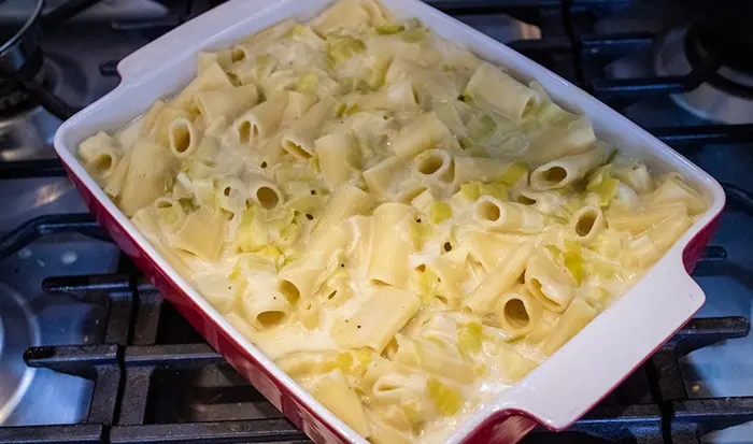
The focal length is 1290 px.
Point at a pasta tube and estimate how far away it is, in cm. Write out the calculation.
Pixel: (378, 319)
Edge pixels: (339, 344), (414, 295)
Apparent size = √((414 − 339)² + (344 − 295)²) = 90 px
True size ≈ 4.5 cm
Distance = focal length × true size ÷ apparent size = 1290 × 4.5 ÷ 90 = 64.5 cm
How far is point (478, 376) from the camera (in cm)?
63.0
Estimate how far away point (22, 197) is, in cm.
81.9
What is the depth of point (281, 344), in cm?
65.3
